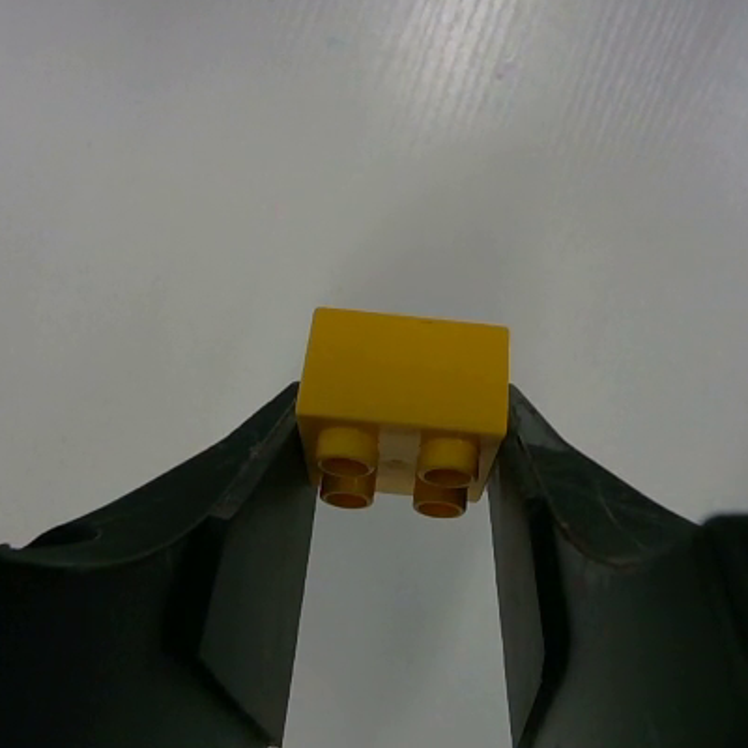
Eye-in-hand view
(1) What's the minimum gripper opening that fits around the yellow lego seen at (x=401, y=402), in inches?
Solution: Around 1.2 in.
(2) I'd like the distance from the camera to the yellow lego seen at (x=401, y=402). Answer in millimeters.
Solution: Around 108 mm.
